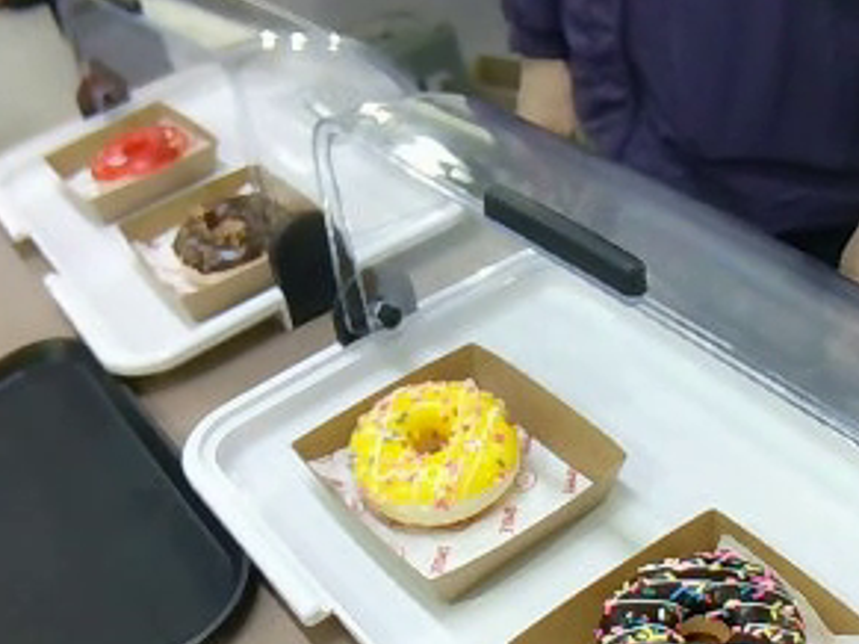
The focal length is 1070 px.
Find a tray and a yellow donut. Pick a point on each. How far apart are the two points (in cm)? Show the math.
Tray: pixel (7, 559), depth ~ 57.6 cm
Yellow donut: pixel (441, 447), depth ~ 57.4 cm
Offset across the image ~ 27.6 cm
Depth offset = 57.6 - 57.4 = 0.2 cm
Straight-line distance = sqrt(offset across the image**2 + depth offset**2) = sqrt(27.6**2 + 0.2**2) = 27.6 cm
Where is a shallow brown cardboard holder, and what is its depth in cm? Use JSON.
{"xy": [553, 423], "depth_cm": 59.5}
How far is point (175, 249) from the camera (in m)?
0.753
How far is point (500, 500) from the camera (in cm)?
57.4
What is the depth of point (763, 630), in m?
0.459
